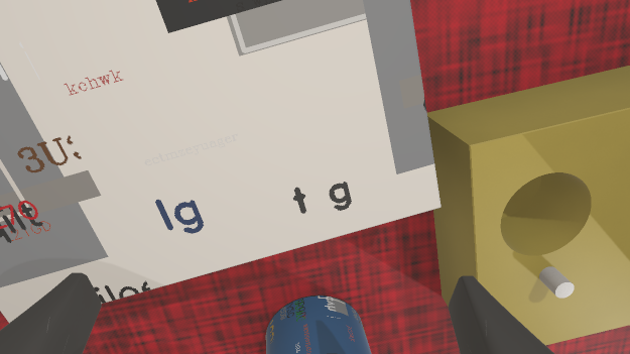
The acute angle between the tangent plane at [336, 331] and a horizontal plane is 90°.
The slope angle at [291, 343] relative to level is 90°.
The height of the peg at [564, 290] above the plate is 1.3 centimetres.
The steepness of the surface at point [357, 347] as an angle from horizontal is 90°.
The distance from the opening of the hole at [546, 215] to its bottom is 3.9 centimetres.
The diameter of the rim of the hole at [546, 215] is 4.5 centimetres.
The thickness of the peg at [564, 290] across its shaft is 1.0 centimetres.
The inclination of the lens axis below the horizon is 66°.
